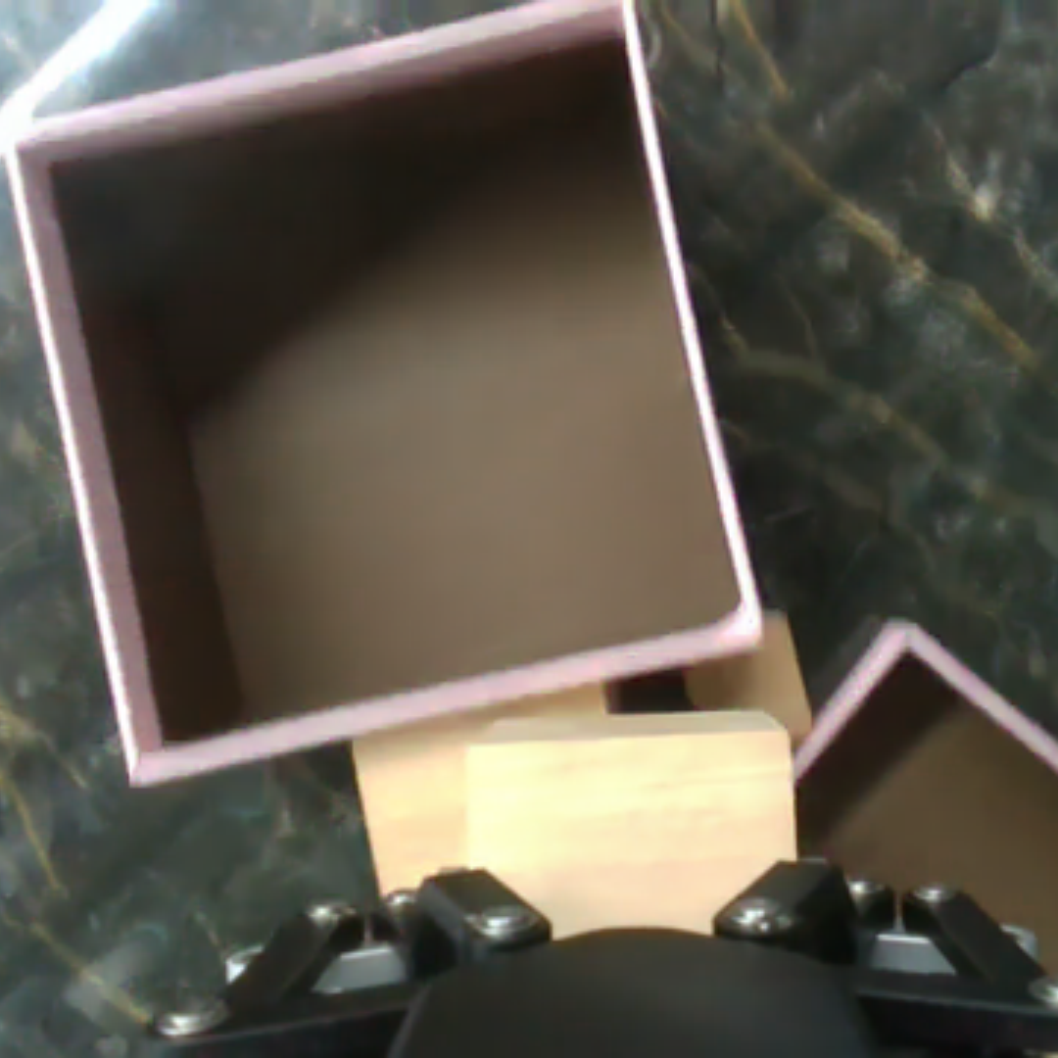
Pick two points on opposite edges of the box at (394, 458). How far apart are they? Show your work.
Physical size ≈ 15.8 cm
Edges: (310, 59), (448, 712)
Size in the image = √((448 - 310)² + (712 - 59)²) = 667 px
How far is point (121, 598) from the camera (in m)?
0.306
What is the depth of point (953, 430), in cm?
36.0
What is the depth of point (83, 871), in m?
0.369
